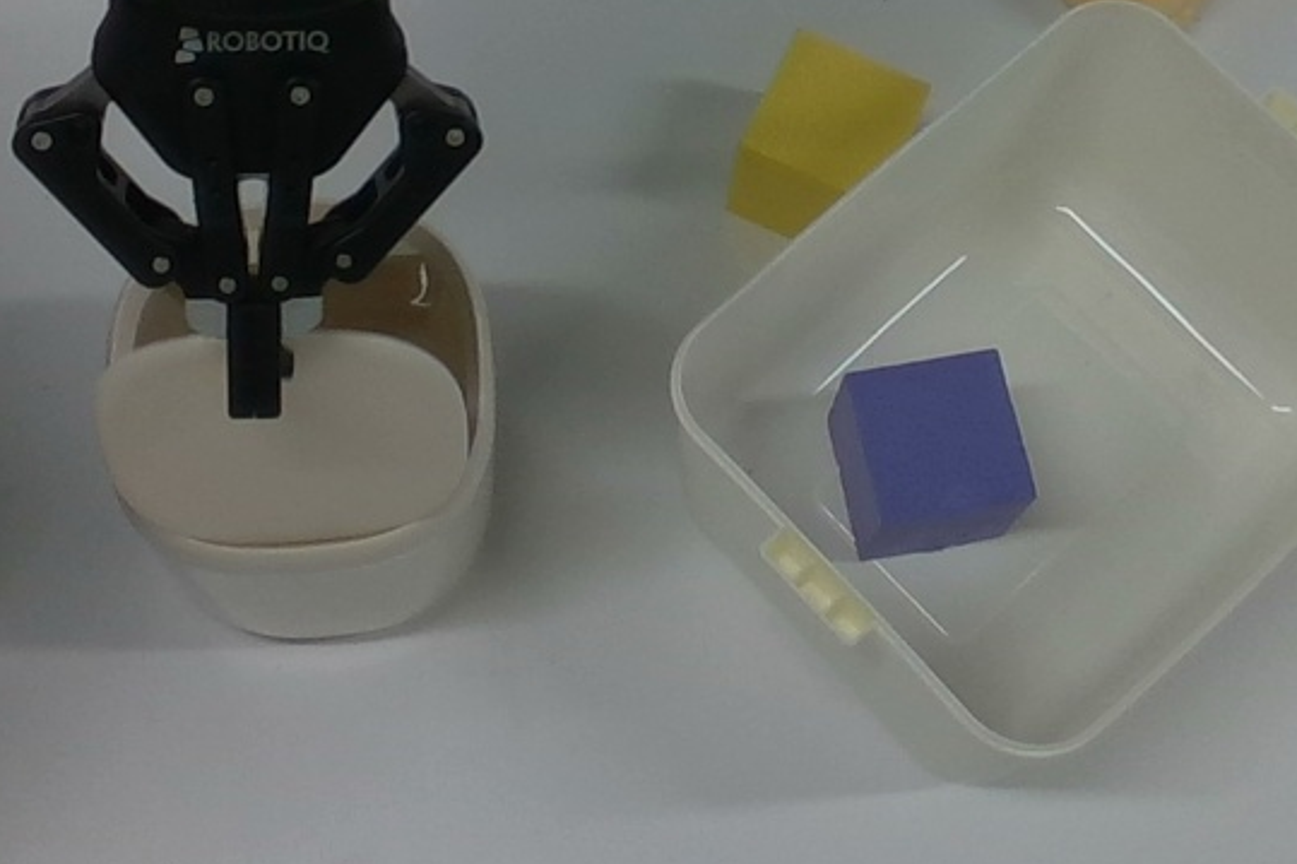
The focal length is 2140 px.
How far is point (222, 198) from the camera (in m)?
0.579
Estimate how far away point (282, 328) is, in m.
0.605
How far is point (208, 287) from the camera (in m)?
0.592
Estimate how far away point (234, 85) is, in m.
0.574
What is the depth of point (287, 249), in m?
0.592
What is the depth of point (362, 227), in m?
0.593
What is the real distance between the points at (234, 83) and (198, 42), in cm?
1.5
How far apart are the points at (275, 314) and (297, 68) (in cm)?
7.2
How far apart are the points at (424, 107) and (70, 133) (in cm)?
9.5
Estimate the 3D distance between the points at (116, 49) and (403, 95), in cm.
7.8
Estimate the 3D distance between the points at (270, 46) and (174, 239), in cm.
6.5
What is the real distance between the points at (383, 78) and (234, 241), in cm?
6.2
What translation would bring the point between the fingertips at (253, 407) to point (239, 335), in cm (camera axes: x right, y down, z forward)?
-0.1, -2.2, -2.0
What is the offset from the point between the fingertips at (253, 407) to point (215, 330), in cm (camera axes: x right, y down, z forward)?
-0.8, -2.4, -1.8
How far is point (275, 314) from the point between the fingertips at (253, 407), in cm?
3.7
